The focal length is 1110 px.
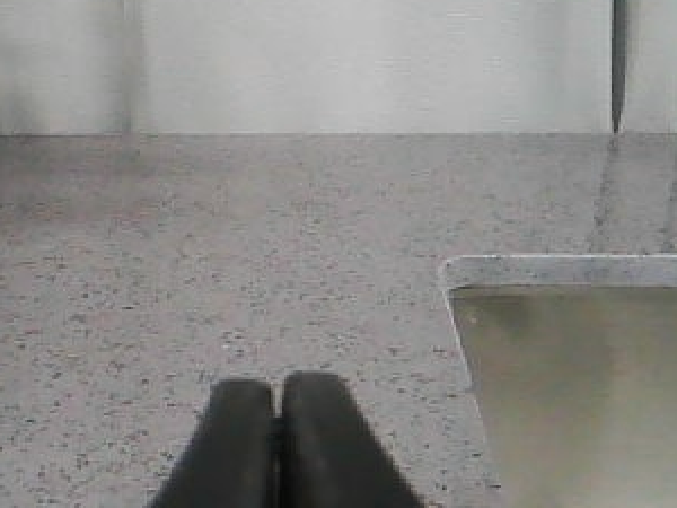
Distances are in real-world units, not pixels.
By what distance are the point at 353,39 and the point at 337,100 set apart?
3.8 cm

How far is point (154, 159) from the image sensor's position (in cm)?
61.3

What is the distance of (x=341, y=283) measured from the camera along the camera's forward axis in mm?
470

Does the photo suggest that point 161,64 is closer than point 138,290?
No

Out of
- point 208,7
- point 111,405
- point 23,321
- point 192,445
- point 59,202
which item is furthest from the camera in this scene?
point 208,7

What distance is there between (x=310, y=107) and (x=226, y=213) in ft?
0.450

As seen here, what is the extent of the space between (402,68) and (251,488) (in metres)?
0.572

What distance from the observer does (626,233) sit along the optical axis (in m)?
0.525

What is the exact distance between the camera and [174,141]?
64.3 cm

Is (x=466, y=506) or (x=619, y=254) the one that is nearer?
(x=466, y=506)

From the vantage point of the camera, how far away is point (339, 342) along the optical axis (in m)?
0.424

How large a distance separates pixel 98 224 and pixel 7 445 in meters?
0.187

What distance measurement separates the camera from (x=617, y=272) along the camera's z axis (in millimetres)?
503

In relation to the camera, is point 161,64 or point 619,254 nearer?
point 619,254

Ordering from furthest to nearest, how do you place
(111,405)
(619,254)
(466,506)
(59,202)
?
(59,202)
(619,254)
(111,405)
(466,506)

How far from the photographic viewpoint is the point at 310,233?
0.520 metres

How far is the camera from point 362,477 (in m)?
0.095

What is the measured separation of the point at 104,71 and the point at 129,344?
270mm

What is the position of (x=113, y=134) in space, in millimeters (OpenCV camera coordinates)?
(-134, -71, 656)

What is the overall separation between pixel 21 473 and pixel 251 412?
258 mm

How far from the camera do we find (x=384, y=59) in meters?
0.646

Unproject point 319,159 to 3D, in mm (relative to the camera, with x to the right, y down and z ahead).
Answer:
(-10, -52, 615)

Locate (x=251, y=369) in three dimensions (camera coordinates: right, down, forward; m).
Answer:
(-0.031, 0.041, 0.404)
